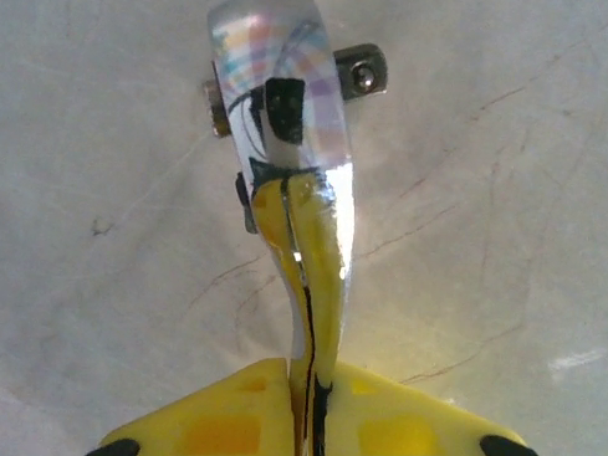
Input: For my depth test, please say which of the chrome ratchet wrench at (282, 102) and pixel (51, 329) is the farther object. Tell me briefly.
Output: My answer is pixel (51, 329).
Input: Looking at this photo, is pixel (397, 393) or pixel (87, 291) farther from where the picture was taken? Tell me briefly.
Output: The farther one is pixel (87, 291).
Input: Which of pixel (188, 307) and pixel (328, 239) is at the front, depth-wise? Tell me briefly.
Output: Pixel (328, 239).
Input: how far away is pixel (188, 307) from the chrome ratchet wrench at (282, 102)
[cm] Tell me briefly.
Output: 4.8 cm
